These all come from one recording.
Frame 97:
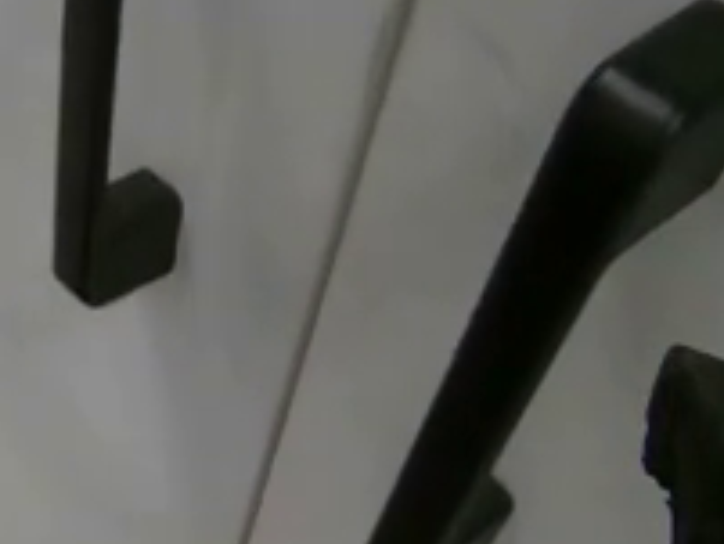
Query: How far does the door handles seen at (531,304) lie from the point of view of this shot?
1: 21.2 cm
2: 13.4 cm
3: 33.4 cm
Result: 2
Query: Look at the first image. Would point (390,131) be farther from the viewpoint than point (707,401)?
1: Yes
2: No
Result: 1
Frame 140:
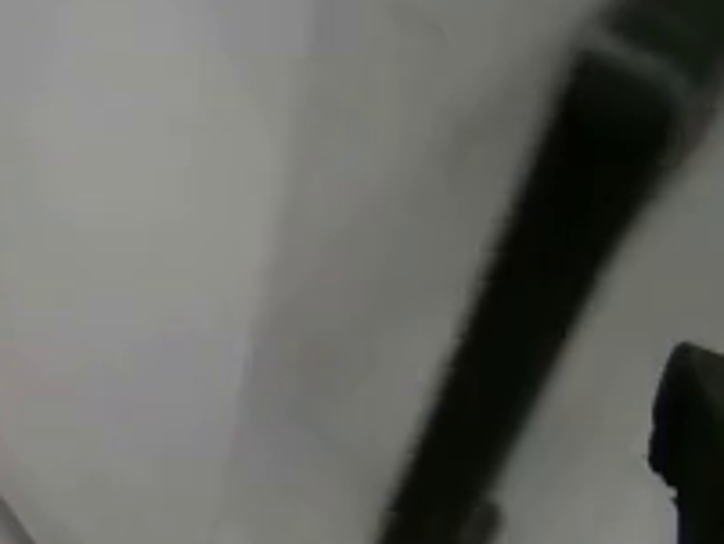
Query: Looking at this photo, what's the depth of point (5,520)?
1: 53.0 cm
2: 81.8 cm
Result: 2
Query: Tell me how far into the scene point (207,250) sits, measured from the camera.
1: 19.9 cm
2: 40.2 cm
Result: 2
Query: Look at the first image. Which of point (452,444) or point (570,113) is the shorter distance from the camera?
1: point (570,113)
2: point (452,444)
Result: 1
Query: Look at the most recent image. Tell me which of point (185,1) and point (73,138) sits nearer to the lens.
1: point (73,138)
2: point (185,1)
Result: 2
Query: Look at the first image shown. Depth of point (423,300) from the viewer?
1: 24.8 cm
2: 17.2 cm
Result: 2
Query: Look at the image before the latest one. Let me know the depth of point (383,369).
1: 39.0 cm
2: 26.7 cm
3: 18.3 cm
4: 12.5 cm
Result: 3
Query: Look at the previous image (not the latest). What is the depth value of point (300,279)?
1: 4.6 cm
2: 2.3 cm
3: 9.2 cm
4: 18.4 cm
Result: 4
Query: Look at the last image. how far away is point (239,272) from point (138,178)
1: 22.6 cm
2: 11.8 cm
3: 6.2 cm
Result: 3
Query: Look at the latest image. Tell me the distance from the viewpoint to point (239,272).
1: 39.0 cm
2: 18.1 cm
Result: 1
